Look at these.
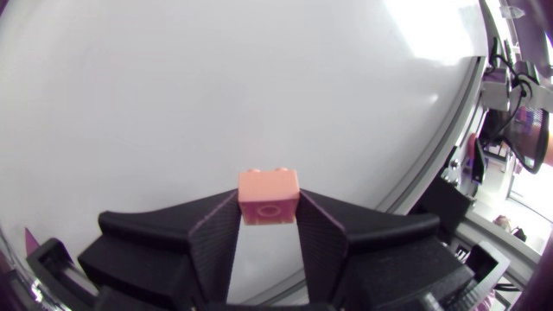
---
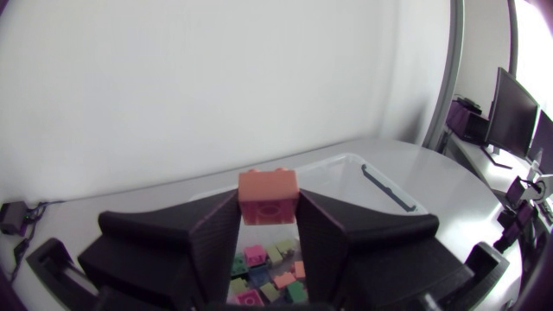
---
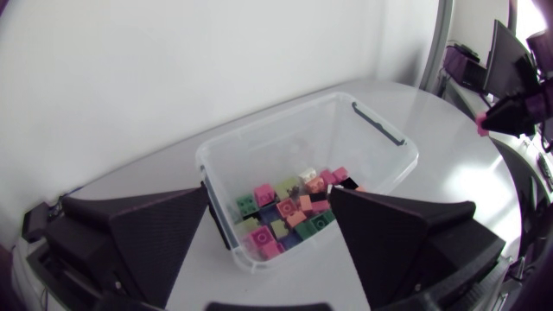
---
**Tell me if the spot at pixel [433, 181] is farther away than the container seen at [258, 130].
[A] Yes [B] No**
A

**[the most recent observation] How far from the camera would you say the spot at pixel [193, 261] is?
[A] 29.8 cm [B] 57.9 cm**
A

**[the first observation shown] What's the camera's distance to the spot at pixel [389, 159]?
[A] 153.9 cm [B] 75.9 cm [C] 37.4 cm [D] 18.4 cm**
D

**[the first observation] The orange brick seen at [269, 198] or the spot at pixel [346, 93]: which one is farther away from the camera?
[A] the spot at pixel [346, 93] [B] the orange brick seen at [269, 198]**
A

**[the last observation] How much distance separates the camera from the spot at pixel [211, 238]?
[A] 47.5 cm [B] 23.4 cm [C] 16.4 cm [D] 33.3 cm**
D

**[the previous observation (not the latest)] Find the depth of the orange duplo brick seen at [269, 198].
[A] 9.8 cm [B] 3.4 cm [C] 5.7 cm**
A

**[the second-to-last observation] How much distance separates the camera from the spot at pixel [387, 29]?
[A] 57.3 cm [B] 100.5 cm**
A

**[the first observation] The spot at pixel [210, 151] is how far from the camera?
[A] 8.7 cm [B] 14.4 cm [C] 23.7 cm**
B

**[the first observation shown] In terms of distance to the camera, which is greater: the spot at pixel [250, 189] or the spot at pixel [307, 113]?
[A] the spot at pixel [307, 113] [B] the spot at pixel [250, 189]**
A

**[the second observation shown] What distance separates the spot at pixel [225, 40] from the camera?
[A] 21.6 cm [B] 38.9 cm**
B

